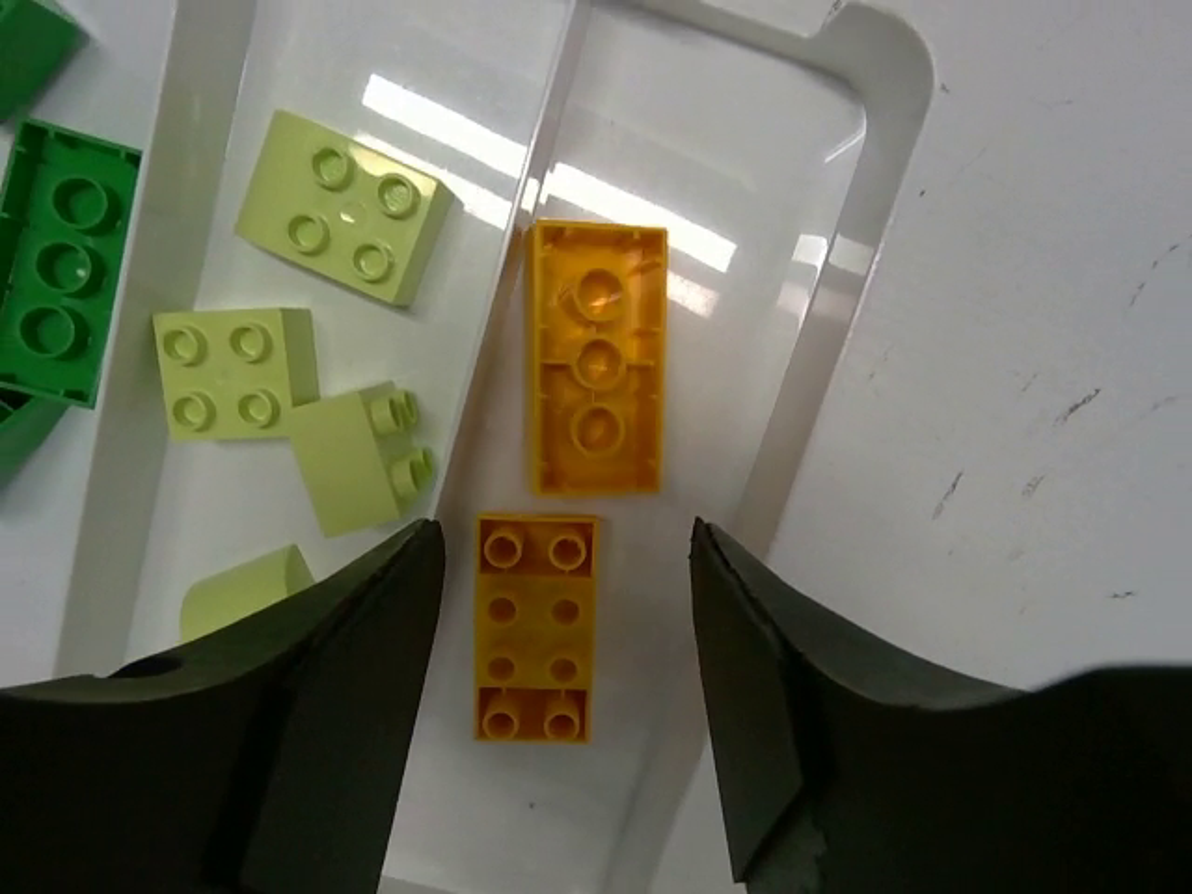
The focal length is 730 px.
In this image, is the pale yellow-green lego at pixel (332, 205) narrower than 3 in? True or false?
Answer:
True.
What's the as-the-crow-flies distance from the small pale green brick at pixel (237, 367) to the orange-yellow lego at pixel (598, 274)? No need to be exact.
Answer:
4 in.
In this image, is the orange-yellow lego at pixel (598, 274) narrower than 0.8 in? True or false?
Answer:
False.
which is bigger between the pale yellow-green lego at pixel (332, 205) and the orange-yellow lego at pixel (598, 274)
Answer:
The orange-yellow lego.
